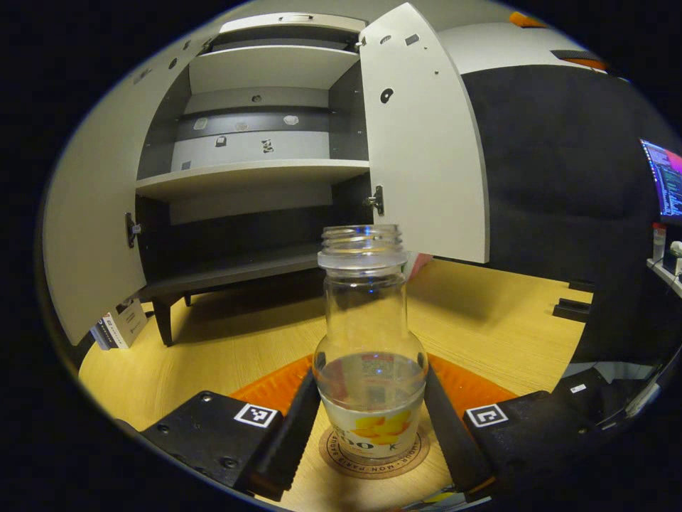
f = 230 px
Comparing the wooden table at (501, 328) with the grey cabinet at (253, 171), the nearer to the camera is the wooden table.
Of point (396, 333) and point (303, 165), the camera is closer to point (396, 333).
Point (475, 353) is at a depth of 24.5 centimeters.
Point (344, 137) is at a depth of 54.4 centimeters.
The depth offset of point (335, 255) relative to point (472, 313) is -25.5 centimeters.
